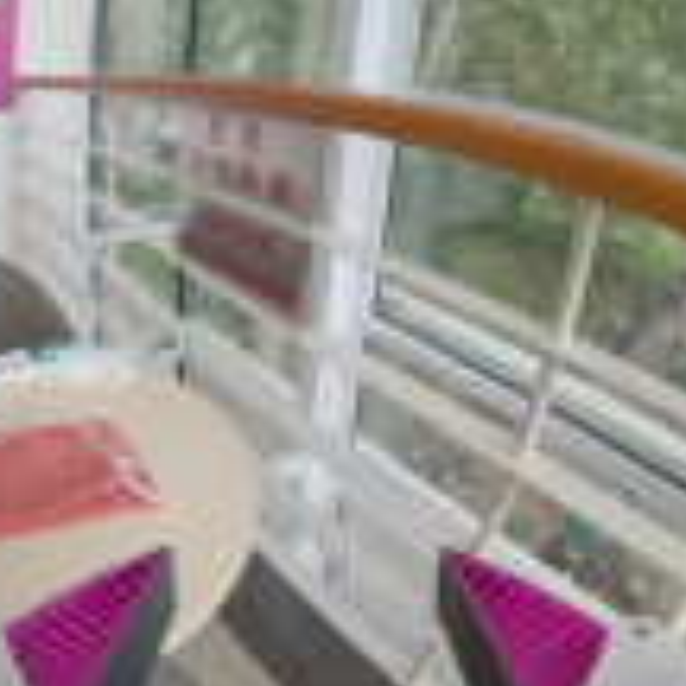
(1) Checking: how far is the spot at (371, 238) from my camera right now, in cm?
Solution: 205.5 centimeters
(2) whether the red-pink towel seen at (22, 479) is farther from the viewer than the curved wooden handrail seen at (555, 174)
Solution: yes
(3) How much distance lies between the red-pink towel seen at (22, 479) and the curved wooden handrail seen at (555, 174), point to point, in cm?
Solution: 65.9 centimeters
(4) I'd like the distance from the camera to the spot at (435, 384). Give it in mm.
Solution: 2030 millimeters
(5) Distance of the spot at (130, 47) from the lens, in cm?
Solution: 236.9 centimeters
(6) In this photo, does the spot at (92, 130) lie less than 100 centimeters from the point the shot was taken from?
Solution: no
